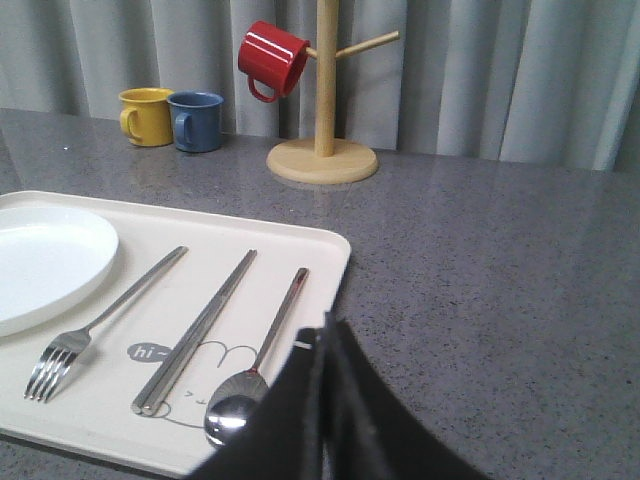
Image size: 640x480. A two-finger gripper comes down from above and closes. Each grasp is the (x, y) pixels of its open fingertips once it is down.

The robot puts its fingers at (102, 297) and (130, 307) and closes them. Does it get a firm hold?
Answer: No

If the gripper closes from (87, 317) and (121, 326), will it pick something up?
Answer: Yes

